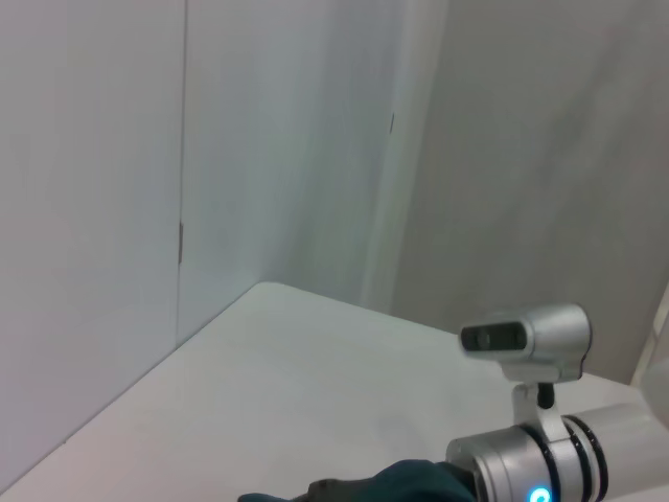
- Pixel (x=514, y=240) is how far from the camera? Round it.
- 5 ft
- Camera distance of pixel (x=640, y=344)? Round it.
- 5 ft
- between pixel (x=485, y=384) and pixel (x=447, y=187) which is further from camera
- Pixel (x=447, y=187)
- need distance pixel (x=306, y=134) to pixel (x=640, y=344)
Round it.
- 4 ft
- Pixel (x=573, y=153) is how far from the camera? Round it.
- 5 ft
- In terms of distance to the camera, which is greater: pixel (x=474, y=242) or pixel (x=306, y=134)?
- Pixel (x=474, y=242)
